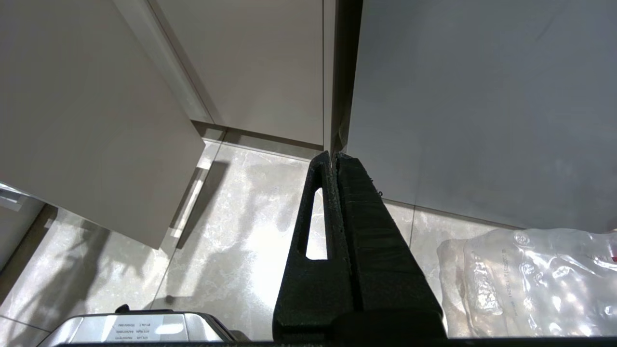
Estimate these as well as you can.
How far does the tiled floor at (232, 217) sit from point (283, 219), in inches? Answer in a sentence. The 3D distance between point (283, 219) and the tiled floor at (232, 217) comes to 5.5in.
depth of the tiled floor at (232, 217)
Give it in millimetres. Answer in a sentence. The tiled floor at (232, 217) appears at a camera distance of 854mm.
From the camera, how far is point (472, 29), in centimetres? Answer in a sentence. In camera coordinates, point (472, 29) has a depth of 33.9cm.
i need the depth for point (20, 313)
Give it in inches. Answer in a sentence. From where the picture was taken, point (20, 313) is about 30.3in away.
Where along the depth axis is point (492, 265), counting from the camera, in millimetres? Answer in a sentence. Point (492, 265) sits 680mm from the camera.
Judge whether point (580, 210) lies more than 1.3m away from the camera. no
